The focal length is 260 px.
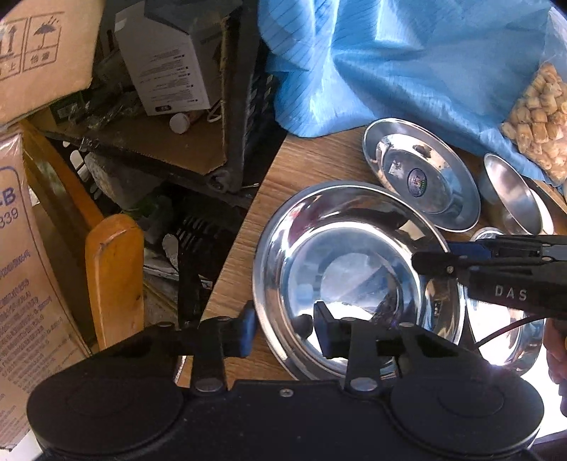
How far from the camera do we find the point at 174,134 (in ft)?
0.939

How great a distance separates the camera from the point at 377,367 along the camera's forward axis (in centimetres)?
6.6

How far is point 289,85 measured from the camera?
0.624 ft

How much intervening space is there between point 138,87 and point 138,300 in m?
0.255

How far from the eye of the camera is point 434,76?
0.264 m

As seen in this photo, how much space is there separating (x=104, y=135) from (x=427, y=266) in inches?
15.63

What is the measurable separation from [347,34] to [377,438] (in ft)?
1.046

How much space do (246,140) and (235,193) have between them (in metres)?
0.065

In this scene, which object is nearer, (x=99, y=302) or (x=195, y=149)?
(x=99, y=302)

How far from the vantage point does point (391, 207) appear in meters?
0.194

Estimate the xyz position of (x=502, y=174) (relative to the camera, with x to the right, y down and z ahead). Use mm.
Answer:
(292, -95, 260)

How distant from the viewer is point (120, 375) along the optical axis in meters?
0.056

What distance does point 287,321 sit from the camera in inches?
5.93

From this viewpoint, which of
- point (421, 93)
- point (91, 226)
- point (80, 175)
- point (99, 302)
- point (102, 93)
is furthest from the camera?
point (80, 175)

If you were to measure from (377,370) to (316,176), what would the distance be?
20.3 centimetres

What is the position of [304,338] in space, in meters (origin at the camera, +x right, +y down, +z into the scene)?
(0.011, 0.056, 0.150)

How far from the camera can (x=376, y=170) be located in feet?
0.770

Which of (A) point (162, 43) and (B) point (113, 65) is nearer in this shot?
(A) point (162, 43)

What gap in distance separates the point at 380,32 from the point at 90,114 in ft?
1.323

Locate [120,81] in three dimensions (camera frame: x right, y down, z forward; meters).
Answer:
(-0.246, -0.242, 0.278)

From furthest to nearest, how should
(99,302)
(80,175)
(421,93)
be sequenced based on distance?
(80,175)
(421,93)
(99,302)

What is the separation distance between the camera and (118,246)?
0.490ft

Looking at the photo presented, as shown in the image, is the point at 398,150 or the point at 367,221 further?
the point at 398,150
